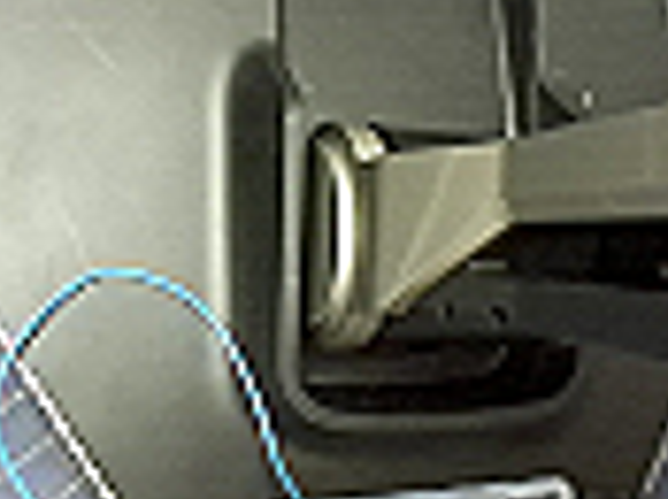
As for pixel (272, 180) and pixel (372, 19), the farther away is pixel (372, 19).
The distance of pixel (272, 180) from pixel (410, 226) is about 12 centimetres.
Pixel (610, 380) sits 49 centimetres from the camera.
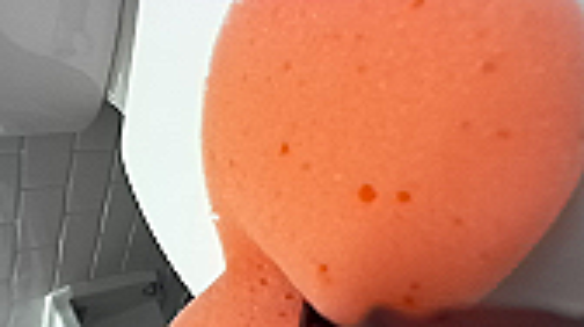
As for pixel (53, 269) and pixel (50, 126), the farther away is pixel (53, 269).
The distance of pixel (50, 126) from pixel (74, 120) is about 3 centimetres.
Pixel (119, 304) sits 87 centimetres from the camera.
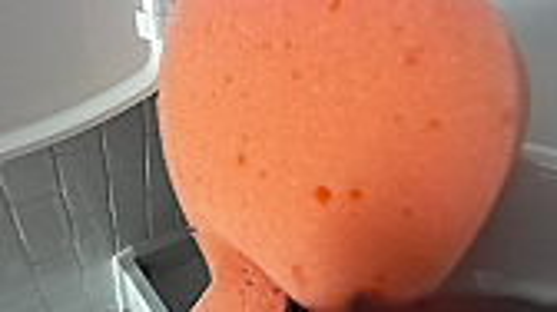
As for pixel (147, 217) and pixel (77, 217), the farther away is pixel (147, 217).
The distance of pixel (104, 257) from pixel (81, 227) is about 12 centimetres.
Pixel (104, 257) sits 70 centimetres from the camera.
